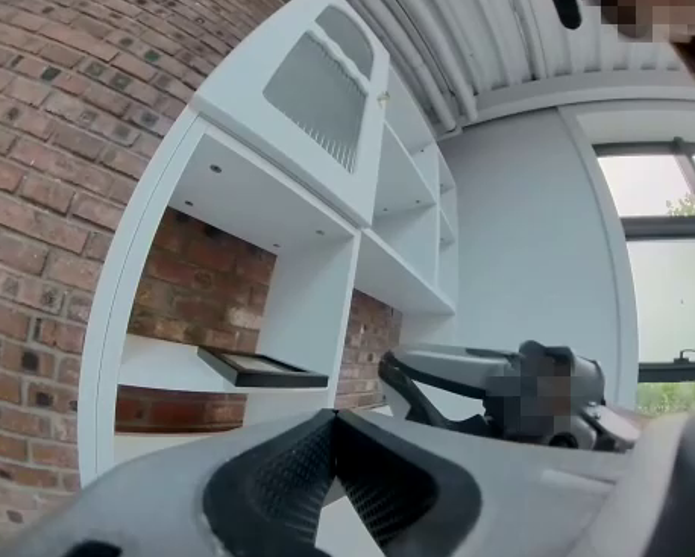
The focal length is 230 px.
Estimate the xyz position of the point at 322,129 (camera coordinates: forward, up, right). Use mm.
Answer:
(308, 220, -34)

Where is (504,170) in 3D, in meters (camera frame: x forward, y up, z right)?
(1.198, 0.668, 0.953)

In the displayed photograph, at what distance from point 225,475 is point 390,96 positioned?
946 mm

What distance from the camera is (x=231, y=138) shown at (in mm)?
211

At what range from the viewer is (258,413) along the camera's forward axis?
381 millimetres

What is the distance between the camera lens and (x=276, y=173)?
0.26 meters

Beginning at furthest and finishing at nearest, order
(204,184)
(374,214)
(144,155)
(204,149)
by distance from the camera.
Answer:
(374,214)
(144,155)
(204,184)
(204,149)

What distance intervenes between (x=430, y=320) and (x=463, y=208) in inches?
30.41

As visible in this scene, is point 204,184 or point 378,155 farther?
point 378,155

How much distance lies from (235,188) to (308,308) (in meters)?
0.22

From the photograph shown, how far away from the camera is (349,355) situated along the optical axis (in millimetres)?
810

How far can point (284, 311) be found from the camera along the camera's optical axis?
42.4 centimetres

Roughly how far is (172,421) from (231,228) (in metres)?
0.42

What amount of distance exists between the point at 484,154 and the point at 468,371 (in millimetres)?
1690

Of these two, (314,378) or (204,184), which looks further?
(204,184)

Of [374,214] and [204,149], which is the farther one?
[374,214]

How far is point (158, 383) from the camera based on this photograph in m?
0.14

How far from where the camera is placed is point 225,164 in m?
0.23

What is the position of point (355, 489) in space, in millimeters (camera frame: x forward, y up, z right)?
(78, -93, 5)

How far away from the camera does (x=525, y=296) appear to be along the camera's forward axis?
949 mm

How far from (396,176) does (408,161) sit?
7.2cm

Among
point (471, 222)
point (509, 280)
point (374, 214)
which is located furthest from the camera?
point (471, 222)

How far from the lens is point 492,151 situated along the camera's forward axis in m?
1.28
